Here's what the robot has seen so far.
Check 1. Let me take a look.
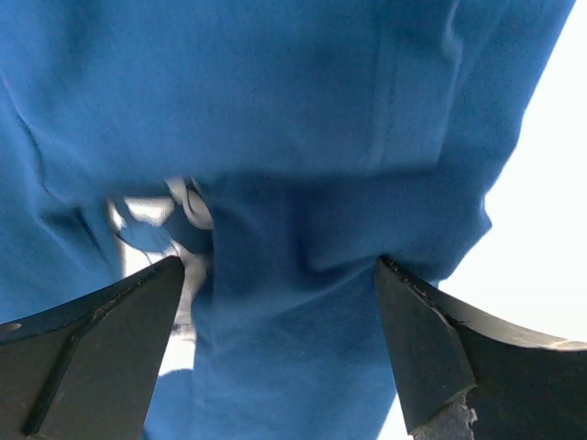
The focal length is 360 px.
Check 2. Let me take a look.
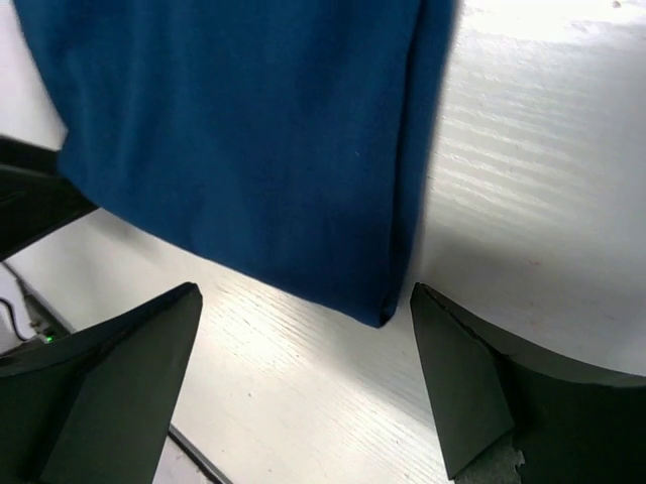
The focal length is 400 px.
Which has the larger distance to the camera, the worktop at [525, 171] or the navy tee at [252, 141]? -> The navy tee
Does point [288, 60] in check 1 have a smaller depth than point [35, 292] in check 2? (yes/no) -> Yes
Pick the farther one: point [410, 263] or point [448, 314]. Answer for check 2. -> Point [410, 263]
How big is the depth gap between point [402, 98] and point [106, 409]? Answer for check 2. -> 3.4 cm
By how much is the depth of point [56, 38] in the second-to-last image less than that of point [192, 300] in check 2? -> 3.9 cm
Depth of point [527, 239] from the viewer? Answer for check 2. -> 11.6 cm
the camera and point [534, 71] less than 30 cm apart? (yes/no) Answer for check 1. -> Yes
